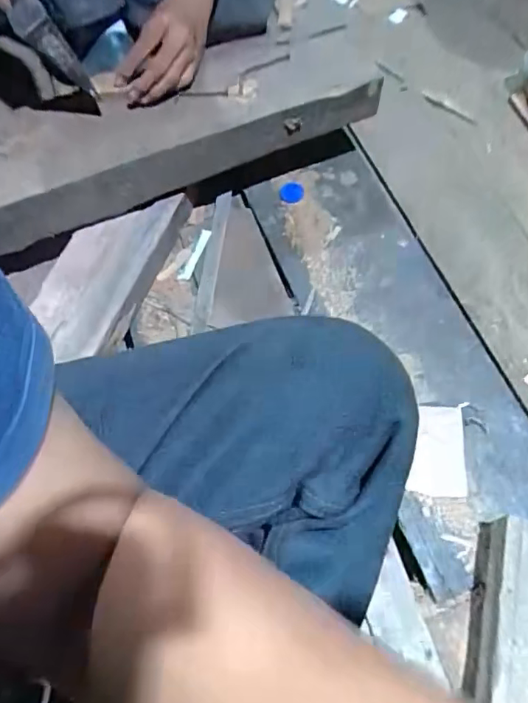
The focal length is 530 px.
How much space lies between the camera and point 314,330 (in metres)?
0.367

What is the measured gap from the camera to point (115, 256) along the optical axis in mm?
702

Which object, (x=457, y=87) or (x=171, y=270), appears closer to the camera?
(x=171, y=270)

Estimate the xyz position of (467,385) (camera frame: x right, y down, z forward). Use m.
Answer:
(0.241, 0.040, 0.631)

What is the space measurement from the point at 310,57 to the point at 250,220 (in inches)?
8.83

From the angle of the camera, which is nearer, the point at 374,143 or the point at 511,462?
the point at 511,462

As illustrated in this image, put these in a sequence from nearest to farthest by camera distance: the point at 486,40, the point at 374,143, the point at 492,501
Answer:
the point at 492,501, the point at 374,143, the point at 486,40

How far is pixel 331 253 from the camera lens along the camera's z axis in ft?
2.363

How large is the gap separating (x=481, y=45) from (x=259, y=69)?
58.9 centimetres

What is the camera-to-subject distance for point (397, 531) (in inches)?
22.86

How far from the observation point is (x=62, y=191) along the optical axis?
25.41 inches

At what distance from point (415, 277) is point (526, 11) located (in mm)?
638

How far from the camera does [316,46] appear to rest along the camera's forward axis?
0.713 meters

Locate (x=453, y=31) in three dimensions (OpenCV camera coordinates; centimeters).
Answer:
(34.6, -58.6, 97.7)

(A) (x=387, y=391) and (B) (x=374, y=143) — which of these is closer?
(A) (x=387, y=391)

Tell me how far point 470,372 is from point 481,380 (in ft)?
0.049

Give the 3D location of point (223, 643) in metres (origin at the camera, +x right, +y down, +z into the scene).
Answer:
(-0.015, 0.110, 0.201)

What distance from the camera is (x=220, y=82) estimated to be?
0.647 m

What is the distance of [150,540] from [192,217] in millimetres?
584

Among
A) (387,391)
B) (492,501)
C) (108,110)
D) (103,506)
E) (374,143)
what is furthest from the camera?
(374,143)

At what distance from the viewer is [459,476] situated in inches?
23.20

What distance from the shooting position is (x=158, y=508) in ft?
0.865

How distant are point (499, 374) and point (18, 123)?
0.664 metres
